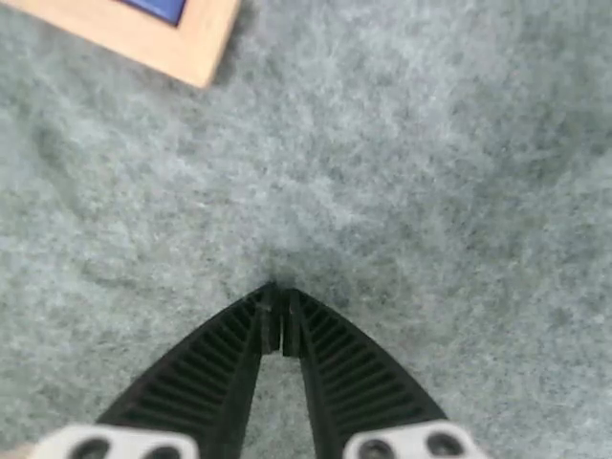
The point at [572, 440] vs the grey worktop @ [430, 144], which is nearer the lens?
The grey worktop @ [430, 144], it seems.
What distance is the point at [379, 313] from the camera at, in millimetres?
Depth: 122 mm.
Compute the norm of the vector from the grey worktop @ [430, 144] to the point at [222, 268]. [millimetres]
Roughly 63 mm.
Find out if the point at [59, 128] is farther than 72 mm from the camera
yes
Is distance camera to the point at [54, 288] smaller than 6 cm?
no
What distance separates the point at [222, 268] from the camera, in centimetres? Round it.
The depth is 12 cm.
